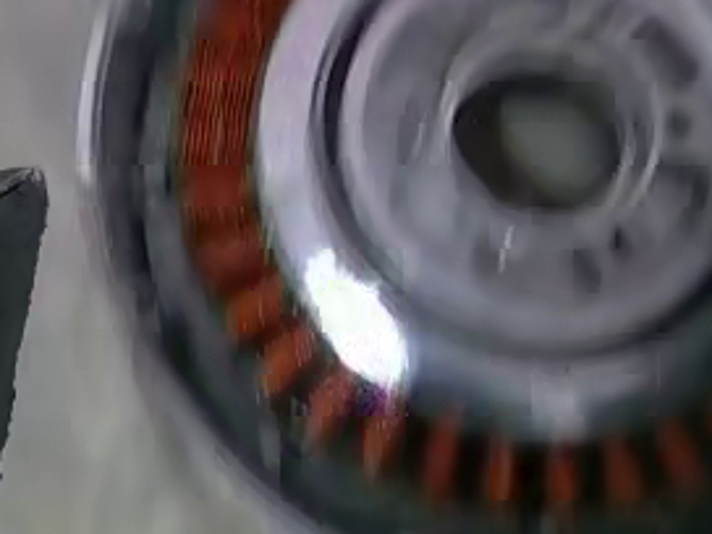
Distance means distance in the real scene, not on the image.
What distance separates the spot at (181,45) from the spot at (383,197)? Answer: 2.9 centimeters
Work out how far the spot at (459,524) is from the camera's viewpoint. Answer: 10.8 centimeters
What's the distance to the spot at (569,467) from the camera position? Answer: 10.7 centimeters
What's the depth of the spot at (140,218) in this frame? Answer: 11.4 centimeters
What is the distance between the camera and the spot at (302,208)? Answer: 11.2 centimeters
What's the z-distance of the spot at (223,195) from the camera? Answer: 11.2 centimeters
